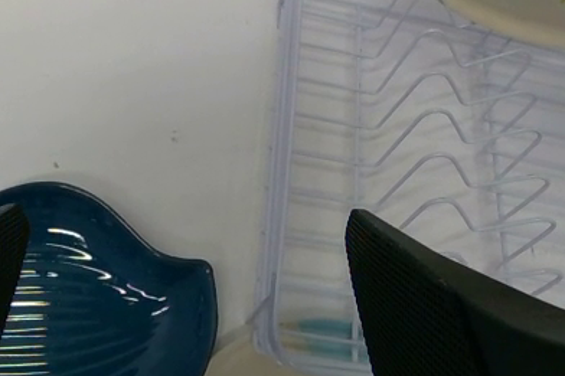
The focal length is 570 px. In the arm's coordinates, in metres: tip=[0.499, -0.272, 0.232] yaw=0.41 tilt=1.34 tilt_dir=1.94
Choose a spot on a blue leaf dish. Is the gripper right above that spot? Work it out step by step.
Blue leaf dish: pixel (107, 345)
Going straight down, the gripper lands at: (129, 326)
Offset right in the image ≈ -0.012 m
Offset up in the image ≈ -0.010 m
Image right, in the arm's axes = (cos(yaw), sin(yaw)) = (cos(0.41), sin(0.41)) = (0.917, 0.399)
Image up, in the arm's axes = (-sin(yaw), cos(yaw)) = (-0.399, 0.917)
Move = offset right × image right + offset up × image up = -0.012 × (0.917, 0.399) + (-0.010) × (-0.399, 0.917) = (-0.007, -0.014) m
Target = tip + move = (0.499, -0.272) + (-0.007, -0.014) = (0.492, -0.286) m
Distance to move = √((-0.007)² + (-0.014)²) = 0.016 m
Lined up (within 0.02 m)? 0.016 < 0.02, so yes
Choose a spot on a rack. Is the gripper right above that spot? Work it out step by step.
Rack: pixel (513, 154)
Going straight down, the gripper lands at: (129, 326)
Offset right in the image ≈ 0.287 m
Offset up in the image ≈ 0.143 m
Image right, in the arm's axes = (cos(yaw), sin(yaw)) = (cos(0.41), sin(0.41)) = (0.917, 0.399)
Image up, in the arm's axes = (-sin(yaw), cos(yaw)) = (-0.399, 0.917)
Move = offset right × image right + offset up × image up = 0.287 × (0.917, 0.399) + 0.143 × (-0.399, 0.917) = (0.206, 0.246) m
Target = tip + move = (0.499, -0.272) + (0.206, 0.246) = (0.705, -0.026) m
Distance to move = √(0.206² + 0.246²) = 0.321 m
Lined up (within 0.02 m)? 0.321 ≥ 0.02, so no
